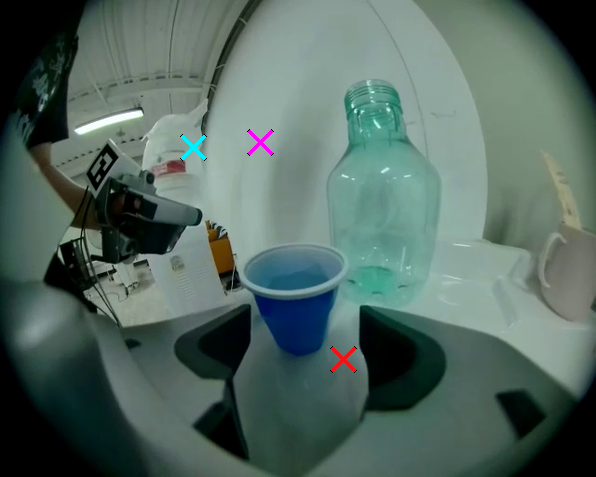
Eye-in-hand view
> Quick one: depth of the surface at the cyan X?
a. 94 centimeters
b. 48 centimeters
b
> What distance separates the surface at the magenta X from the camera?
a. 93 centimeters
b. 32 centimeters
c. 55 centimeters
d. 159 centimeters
c
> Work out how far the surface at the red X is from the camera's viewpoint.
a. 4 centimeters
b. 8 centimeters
b
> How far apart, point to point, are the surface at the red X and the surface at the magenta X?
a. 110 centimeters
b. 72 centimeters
b
